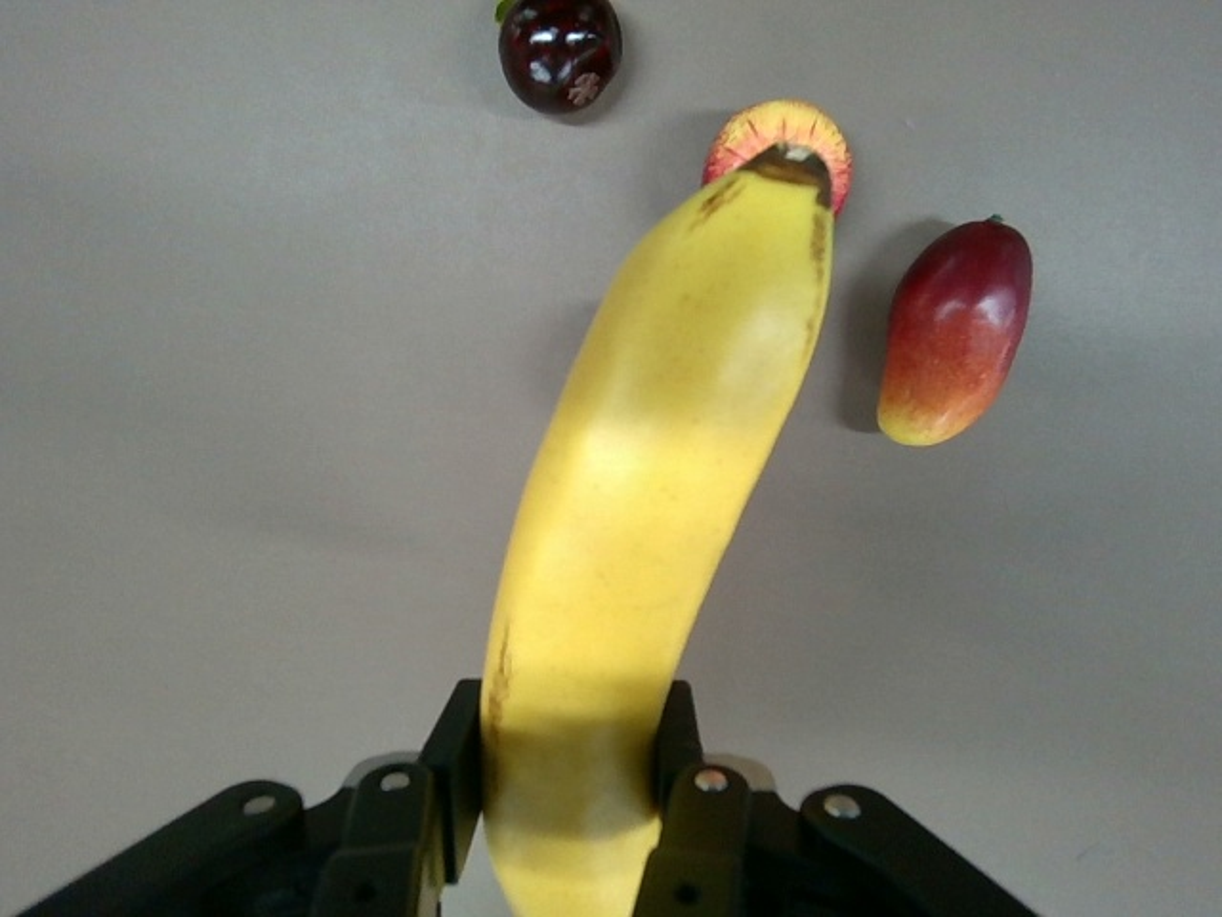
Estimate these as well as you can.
- Stretching a string straight from the camera to each, which of the banana or the red fruit near x=961, y=300 needs more string?
A: the banana B: the red fruit
- B
- Suppose someone mistakenly exchanged the positions of the banana and the red fruit near x=961, y=300. Would the red fruit near x=961, y=300 end up on the right or left of the banana from this camera's view?
A: right B: left
- B
- If I tell someone standing where the camera is to look left of the red fruit near x=961, y=300 to find the banana, is that correct advice?
A: no B: yes
- B
- With a depth crop keeping only points closer than some threshold, which of the banana or the red fruit near x=961, y=300 could be kept while the other is removed?
A: the red fruit B: the banana
- B
